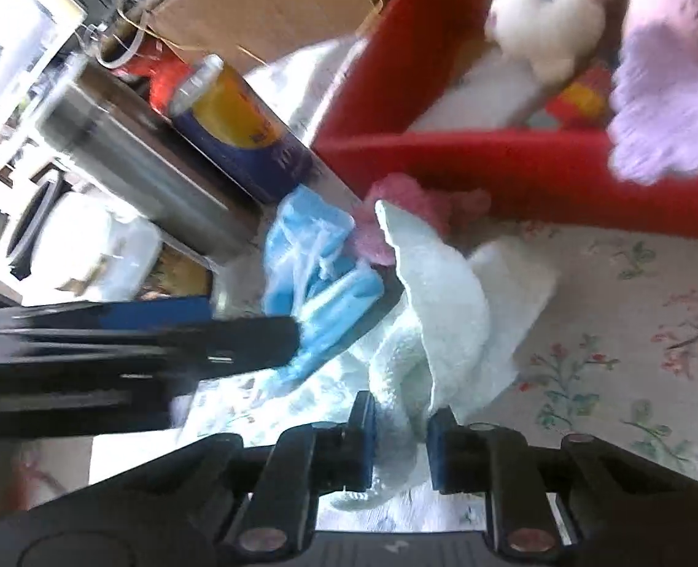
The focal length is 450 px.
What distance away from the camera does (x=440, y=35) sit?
0.313m

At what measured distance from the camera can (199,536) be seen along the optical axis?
55 millimetres

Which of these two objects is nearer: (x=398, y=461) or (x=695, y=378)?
(x=398, y=461)

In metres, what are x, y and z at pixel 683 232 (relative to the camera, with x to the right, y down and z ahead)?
(0.158, -0.026, 0.175)

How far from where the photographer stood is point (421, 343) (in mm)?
127

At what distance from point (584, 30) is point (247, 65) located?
739 millimetres

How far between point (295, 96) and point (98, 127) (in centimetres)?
21.6

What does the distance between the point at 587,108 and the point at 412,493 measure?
0.198m

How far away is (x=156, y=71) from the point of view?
0.846 metres

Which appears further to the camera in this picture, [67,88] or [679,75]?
[67,88]

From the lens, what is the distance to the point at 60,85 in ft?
0.743

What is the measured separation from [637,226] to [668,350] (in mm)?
63

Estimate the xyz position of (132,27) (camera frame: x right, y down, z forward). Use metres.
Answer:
(-0.434, -0.496, 0.721)

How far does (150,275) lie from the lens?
279 millimetres

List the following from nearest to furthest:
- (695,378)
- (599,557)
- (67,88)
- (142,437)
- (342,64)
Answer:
(599,557) < (695,378) < (67,88) < (142,437) < (342,64)

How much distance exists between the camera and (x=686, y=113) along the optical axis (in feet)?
0.355

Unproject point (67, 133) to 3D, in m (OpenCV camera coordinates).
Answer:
(-0.173, -0.091, 0.230)

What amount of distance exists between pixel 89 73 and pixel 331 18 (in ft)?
1.795

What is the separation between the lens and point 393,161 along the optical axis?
22.5 cm

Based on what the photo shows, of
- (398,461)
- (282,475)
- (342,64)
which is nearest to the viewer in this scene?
(282,475)

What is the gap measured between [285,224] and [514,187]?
0.368 ft

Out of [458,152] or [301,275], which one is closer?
[458,152]

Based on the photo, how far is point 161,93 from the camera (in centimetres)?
88.4
